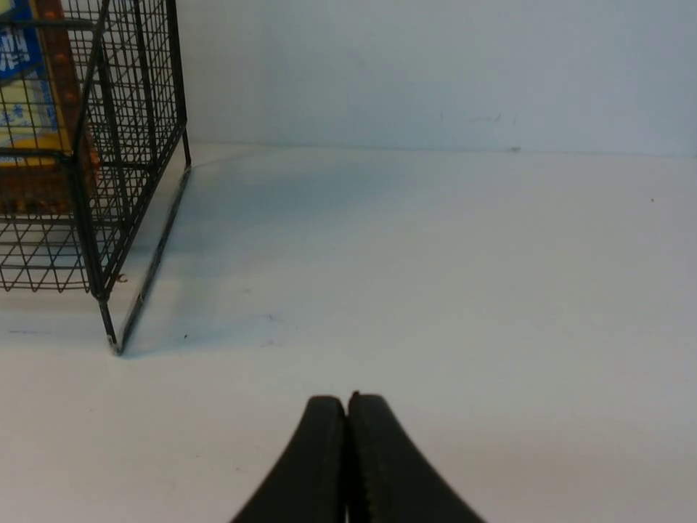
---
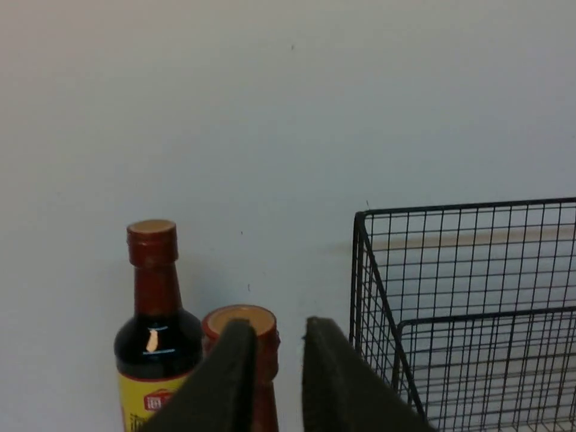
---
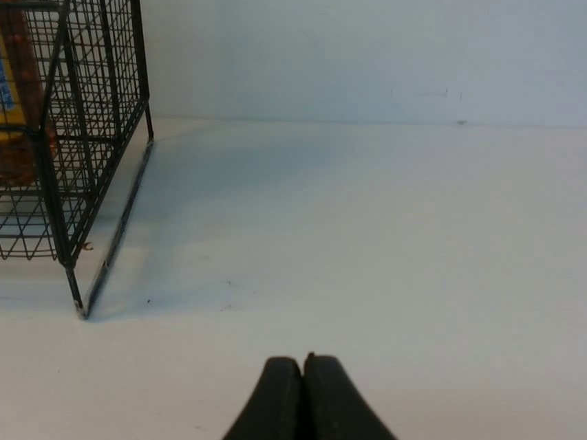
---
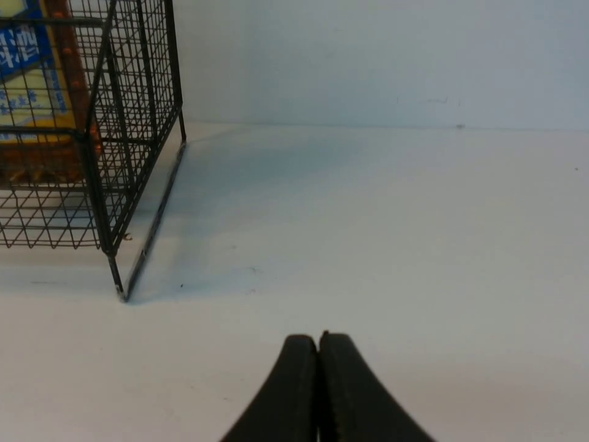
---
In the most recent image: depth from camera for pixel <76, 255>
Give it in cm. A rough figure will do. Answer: About 41 cm from the camera.
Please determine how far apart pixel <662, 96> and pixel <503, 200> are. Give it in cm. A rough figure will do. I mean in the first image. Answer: Around 18 cm, point to point.
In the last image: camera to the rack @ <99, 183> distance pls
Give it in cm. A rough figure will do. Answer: It's 33 cm away.
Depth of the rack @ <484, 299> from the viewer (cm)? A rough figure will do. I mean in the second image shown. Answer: 48 cm or so.
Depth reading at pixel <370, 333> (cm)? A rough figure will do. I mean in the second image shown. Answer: The depth is 43 cm.
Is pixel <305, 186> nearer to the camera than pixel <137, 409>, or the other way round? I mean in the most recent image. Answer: Pixel <137, 409> is nearer the lens.
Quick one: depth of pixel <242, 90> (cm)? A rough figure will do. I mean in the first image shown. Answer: About 57 cm from the camera.
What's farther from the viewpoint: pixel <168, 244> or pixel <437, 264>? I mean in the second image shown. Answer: I'd go with pixel <437, 264>.
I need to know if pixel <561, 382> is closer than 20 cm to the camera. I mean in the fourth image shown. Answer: No.
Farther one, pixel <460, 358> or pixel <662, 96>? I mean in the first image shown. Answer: Pixel <662, 96> is farther.
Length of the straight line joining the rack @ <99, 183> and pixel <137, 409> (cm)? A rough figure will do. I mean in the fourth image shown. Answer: They're about 13 cm apart.
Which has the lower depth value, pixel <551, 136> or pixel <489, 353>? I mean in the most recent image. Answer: Pixel <489, 353> sits closer.
